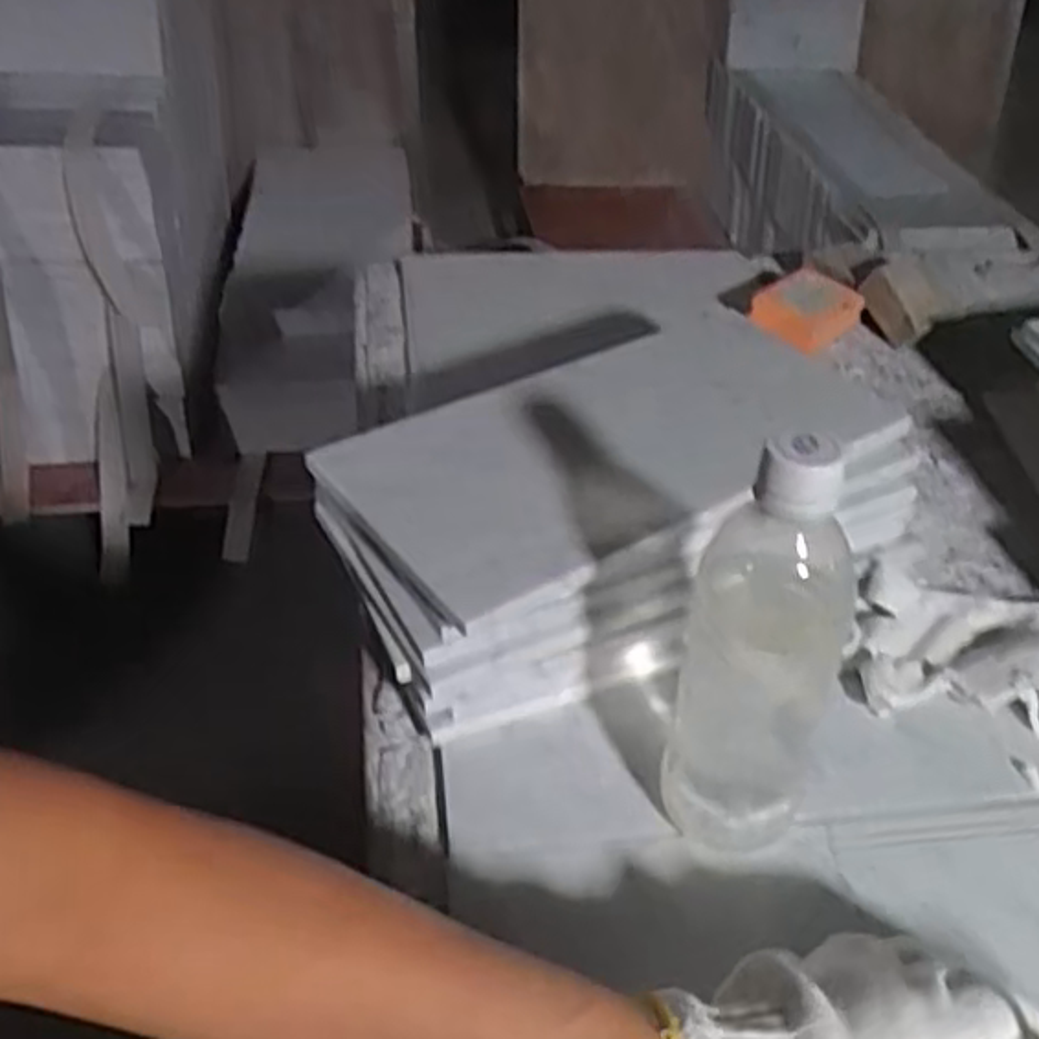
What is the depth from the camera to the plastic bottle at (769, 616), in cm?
45.8
